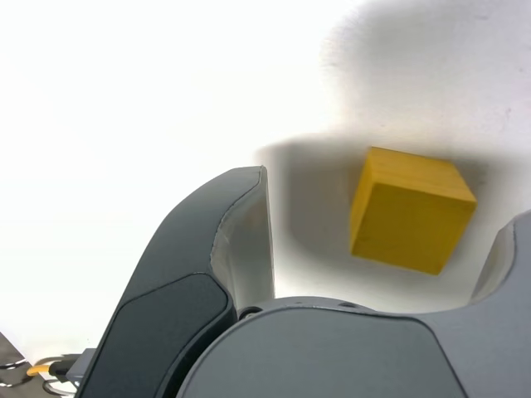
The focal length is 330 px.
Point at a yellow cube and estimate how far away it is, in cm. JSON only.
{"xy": [413, 205], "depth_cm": 13.1}
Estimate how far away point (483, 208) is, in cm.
16.6
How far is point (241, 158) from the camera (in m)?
0.182
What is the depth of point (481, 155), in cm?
15.3
